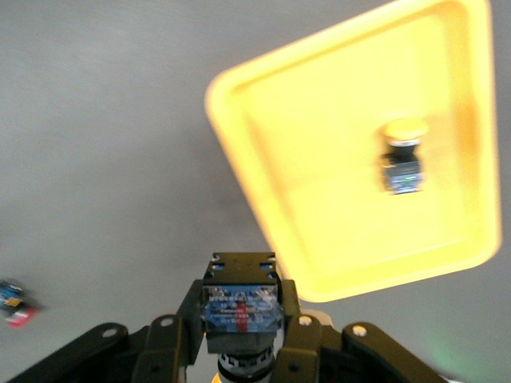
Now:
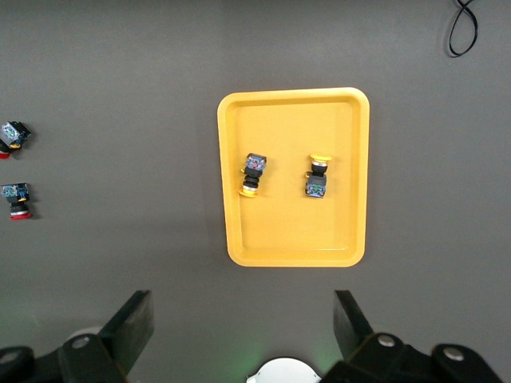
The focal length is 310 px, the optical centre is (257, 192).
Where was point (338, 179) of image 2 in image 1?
[437, 148]
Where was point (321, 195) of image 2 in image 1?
[414, 187]
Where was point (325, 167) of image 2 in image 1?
[415, 146]
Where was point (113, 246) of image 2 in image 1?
[147, 315]
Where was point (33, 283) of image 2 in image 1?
hidden
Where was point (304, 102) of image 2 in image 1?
[352, 42]
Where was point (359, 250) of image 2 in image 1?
[491, 243]
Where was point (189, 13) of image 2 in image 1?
out of view
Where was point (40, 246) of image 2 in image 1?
[65, 334]
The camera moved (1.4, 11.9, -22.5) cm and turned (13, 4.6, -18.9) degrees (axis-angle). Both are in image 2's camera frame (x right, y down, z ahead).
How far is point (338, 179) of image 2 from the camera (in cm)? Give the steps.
In image 1: (437, 148)
Lens distortion: small
With the camera's turn undone = (437, 148) rotated by (-13, -4.6, 18.9) degrees = (401, 273)
Shift in y = 273 - 179 = 94 px
Pixels from centre = 273 - 192 = 81 px
Depth = (focal length * move down - pixels from centre * move ahead) / shift = (310 * 11.9 - 81 * (-22.5)) / 94 = (3689 - (-1822.5)) / 94 = 5511.5 / 94 = 58.6 cm
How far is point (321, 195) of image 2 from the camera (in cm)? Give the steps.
In image 1: (414, 187)
Lens distortion: small
With the camera's turn undone = (414, 187) rotated by (-13, -4.6, 18.9) degrees = (371, 304)
Shift in y = 304 - 195 = 109 px
Pixels from centre = 304 - 192 = 112 px
Depth = (focal length * move down - pixels from centre * move ahead) / shift = (310 * 11.9 - 112 * (-22.5)) / 109 = (3689 - (-2520)) / 109 = 6209 / 109 = 57.0 cm
